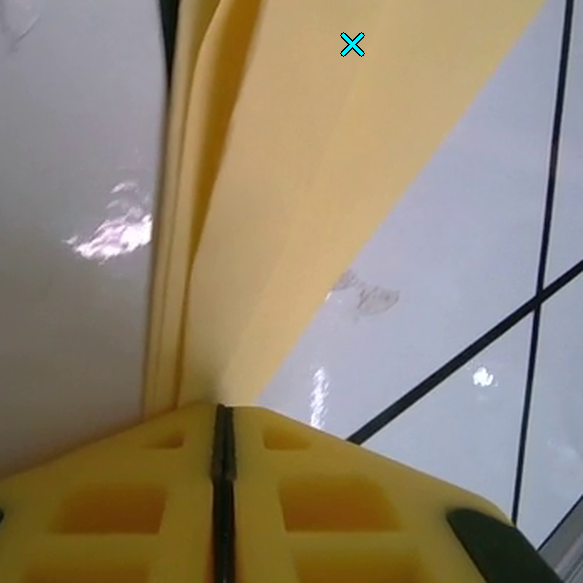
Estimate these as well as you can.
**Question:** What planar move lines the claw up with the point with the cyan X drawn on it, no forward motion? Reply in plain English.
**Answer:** The gripper is lined up with the point with the cyan X drawn on it once it moves 18 mm to the right and 50 mm up.

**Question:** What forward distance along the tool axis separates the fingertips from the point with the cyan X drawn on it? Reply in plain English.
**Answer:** The along-axis distance from the fingertips to the point with the cyan X drawn on it works out to 25 mm.

